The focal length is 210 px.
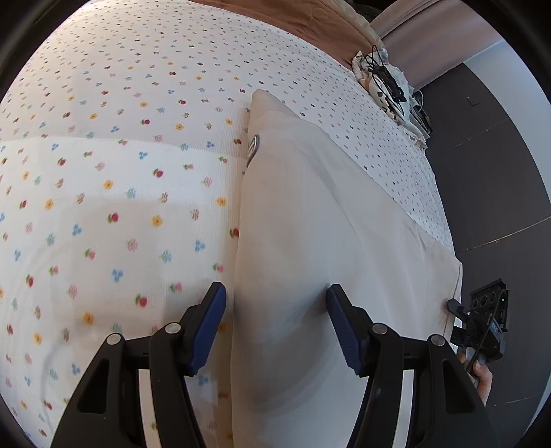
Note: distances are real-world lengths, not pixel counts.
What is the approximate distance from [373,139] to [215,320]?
36.6cm

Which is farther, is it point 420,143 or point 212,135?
point 420,143

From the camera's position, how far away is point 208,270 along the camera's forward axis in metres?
0.115

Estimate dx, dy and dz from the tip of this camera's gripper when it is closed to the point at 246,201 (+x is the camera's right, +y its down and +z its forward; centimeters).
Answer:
(-1.8, -5.6, 0.6)

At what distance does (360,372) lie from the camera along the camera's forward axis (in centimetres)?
6.3

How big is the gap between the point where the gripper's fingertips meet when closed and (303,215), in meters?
0.050

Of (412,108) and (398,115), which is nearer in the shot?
(398,115)

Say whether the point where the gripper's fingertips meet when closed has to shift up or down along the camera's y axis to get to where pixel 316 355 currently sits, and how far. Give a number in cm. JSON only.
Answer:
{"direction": "down", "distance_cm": 4.2}

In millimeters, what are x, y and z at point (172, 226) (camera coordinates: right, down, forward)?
(-59, -4, 113)

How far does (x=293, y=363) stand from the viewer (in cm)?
10.9

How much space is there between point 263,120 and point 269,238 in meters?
0.102

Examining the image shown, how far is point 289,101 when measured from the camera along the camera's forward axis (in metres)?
0.217

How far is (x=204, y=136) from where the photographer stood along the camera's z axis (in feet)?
0.469

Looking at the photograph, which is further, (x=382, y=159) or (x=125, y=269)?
(x=382, y=159)

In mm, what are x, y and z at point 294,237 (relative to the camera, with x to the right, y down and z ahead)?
(12, 2, 126)

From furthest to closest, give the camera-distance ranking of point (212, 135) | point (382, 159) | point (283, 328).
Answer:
point (382, 159), point (212, 135), point (283, 328)

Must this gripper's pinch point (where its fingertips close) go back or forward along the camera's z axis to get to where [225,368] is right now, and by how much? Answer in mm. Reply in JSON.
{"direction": "back", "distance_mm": 25}

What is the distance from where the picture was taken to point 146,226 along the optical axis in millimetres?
105

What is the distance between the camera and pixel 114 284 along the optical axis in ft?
0.277

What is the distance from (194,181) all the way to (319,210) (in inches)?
3.42

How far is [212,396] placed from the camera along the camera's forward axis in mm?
95

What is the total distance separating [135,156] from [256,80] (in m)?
0.174

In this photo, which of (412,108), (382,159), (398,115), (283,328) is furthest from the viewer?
(412,108)

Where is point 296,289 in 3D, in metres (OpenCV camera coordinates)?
(0.013, 0.032, 0.116)

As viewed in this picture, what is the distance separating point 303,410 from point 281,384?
0.030m

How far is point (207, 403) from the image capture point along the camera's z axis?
0.299ft

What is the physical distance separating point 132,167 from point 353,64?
694 mm
